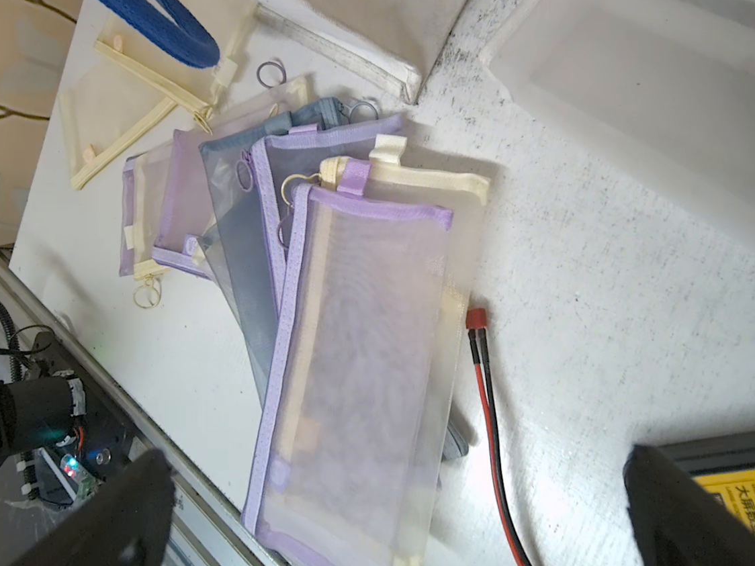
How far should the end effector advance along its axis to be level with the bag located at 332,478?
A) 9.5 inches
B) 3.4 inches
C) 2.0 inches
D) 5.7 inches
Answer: D
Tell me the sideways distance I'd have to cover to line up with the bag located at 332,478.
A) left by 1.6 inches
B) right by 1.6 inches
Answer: A
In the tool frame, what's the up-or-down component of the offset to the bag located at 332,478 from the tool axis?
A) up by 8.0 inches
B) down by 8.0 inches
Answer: B
